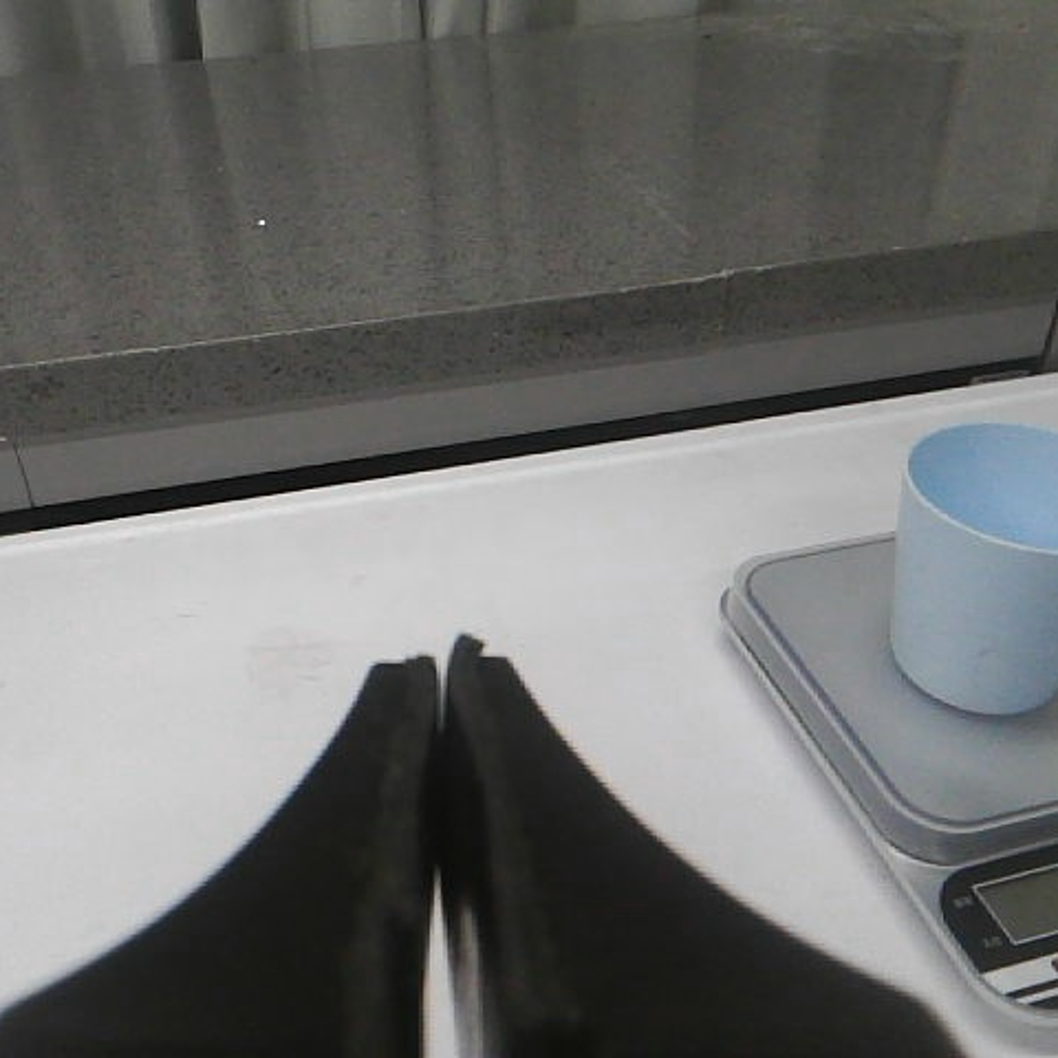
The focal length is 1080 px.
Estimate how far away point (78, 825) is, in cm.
40.8
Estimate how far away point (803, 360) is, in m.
0.62
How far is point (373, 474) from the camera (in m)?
0.60
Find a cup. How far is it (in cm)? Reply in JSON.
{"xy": [1010, 565], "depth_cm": 33.8}
